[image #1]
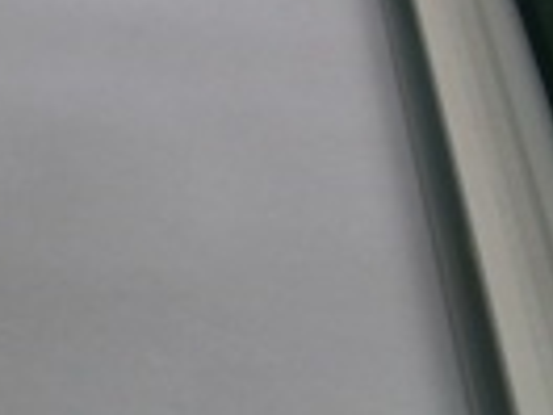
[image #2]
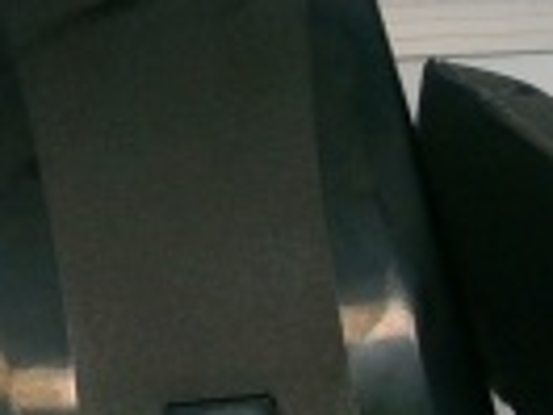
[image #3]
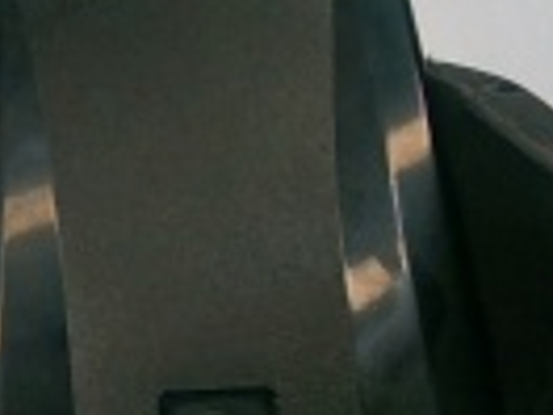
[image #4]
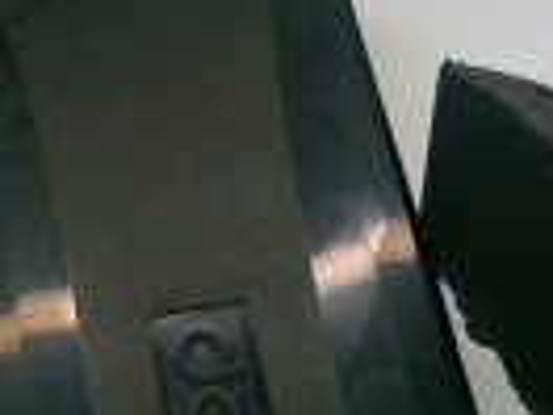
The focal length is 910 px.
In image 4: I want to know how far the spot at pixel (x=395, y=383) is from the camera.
3.1 inches.
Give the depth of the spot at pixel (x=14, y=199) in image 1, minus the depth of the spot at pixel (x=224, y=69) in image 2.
3.0 inches.
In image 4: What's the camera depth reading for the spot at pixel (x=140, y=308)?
3.1 inches.
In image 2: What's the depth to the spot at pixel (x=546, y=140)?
3.2 inches.
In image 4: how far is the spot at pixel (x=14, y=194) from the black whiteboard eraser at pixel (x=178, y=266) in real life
0.6 inches.
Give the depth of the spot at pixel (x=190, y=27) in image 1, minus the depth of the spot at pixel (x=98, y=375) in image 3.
4.8 inches.
